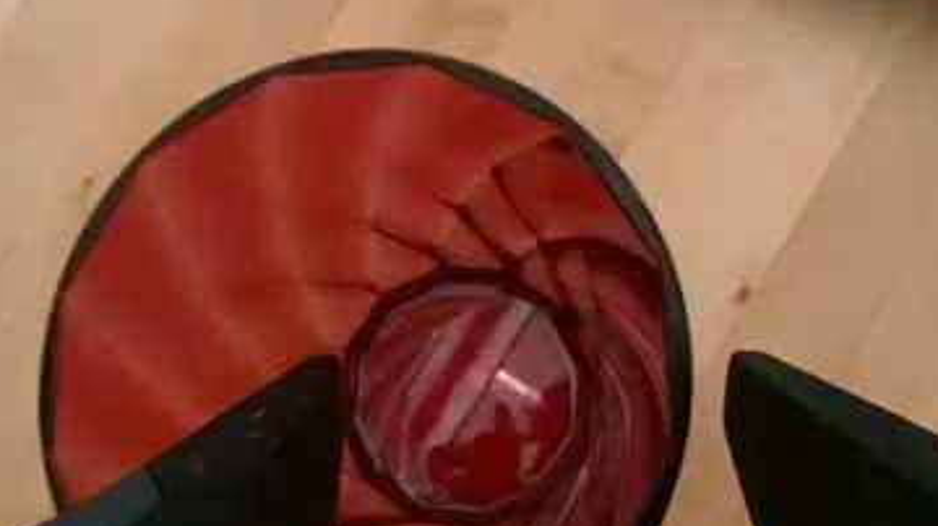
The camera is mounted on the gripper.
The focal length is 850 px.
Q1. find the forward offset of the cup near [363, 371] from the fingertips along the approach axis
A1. 1.1 cm

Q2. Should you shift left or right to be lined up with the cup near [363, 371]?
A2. Left

